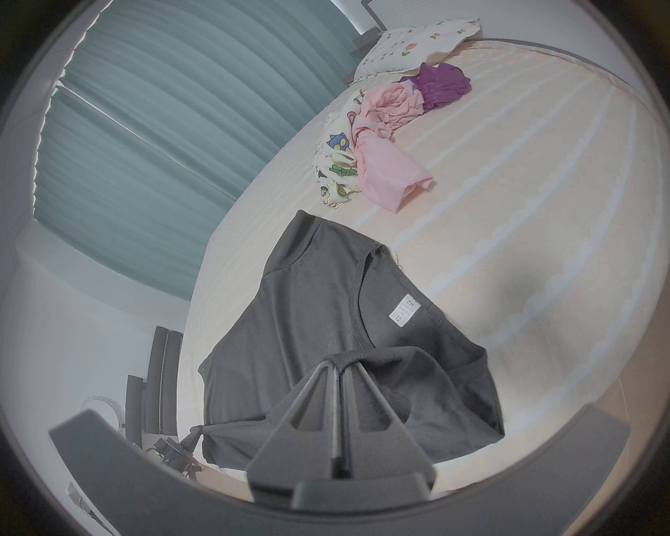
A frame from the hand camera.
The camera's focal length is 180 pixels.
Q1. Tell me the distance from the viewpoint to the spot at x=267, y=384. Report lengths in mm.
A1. 251 mm

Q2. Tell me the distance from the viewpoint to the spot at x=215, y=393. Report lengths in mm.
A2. 342 mm

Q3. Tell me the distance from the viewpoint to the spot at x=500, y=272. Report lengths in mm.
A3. 135 mm

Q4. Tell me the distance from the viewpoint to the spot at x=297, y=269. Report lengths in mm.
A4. 317 mm

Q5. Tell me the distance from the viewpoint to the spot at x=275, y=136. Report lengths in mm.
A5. 1177 mm

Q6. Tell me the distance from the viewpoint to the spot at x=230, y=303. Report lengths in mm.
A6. 468 mm

